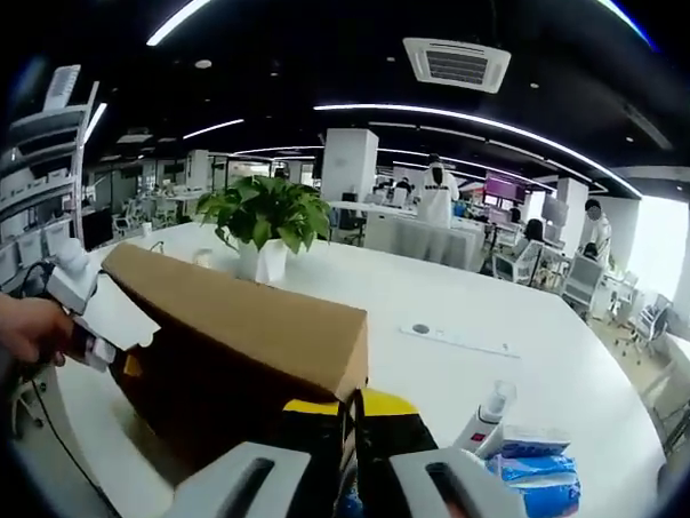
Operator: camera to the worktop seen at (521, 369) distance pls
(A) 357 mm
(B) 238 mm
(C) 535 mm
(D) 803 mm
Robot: A
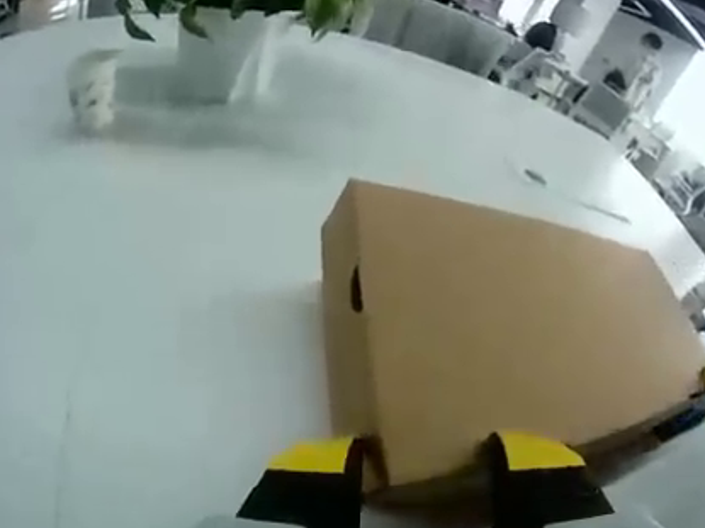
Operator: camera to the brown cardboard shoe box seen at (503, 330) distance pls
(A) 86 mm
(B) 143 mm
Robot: B
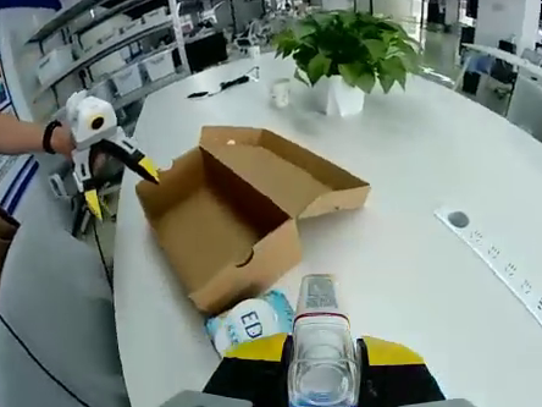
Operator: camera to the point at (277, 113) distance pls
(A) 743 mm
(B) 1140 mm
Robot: A
